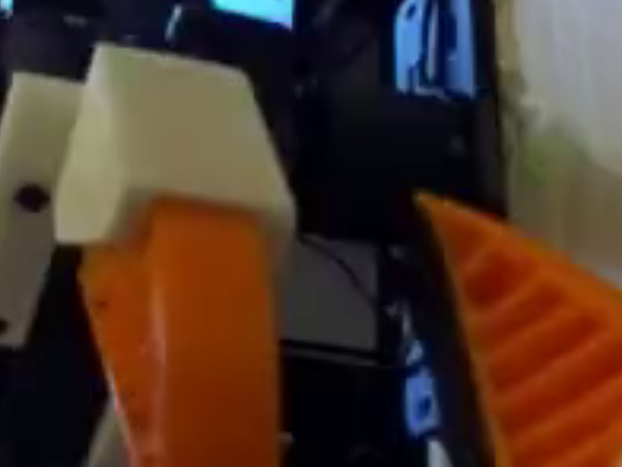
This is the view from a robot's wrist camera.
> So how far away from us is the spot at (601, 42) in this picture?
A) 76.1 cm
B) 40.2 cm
B) 40.2 cm
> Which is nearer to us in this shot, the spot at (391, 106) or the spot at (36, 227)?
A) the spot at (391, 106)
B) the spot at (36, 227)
B) the spot at (36, 227)
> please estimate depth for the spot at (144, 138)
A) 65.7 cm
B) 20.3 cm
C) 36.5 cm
B) 20.3 cm
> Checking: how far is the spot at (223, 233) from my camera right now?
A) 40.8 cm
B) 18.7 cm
B) 18.7 cm
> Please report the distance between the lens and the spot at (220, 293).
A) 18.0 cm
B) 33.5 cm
A) 18.0 cm
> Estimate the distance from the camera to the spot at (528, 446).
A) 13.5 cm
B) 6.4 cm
A) 13.5 cm
